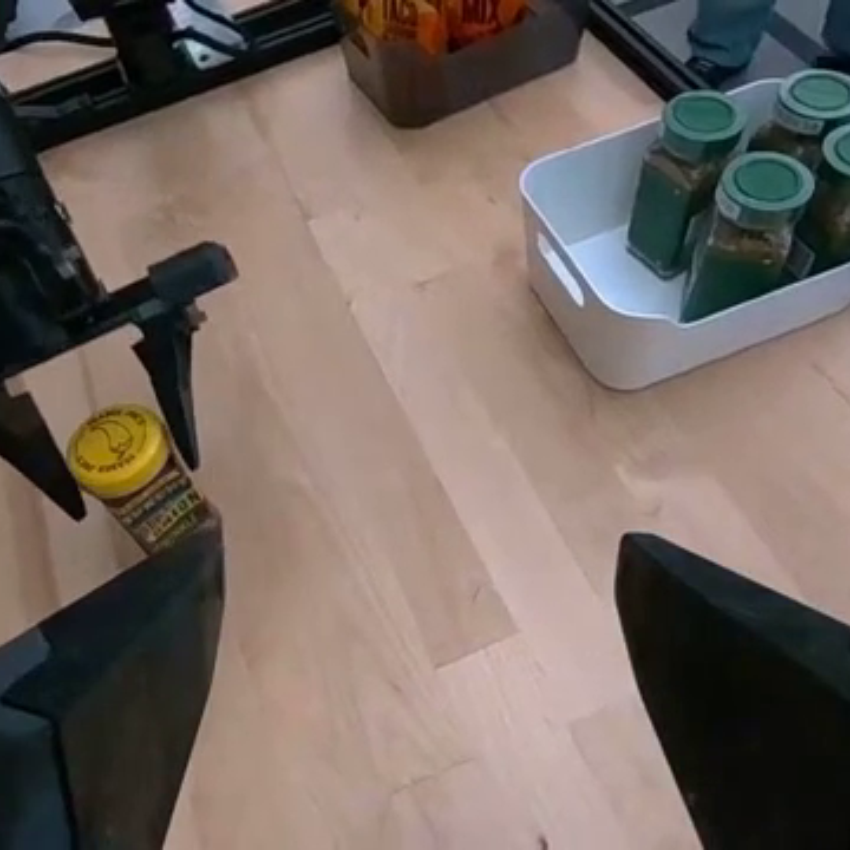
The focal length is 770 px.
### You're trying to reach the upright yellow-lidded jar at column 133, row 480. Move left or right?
left

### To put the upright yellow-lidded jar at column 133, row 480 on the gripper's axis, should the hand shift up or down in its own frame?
down

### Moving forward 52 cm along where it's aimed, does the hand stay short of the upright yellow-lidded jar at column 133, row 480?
nope

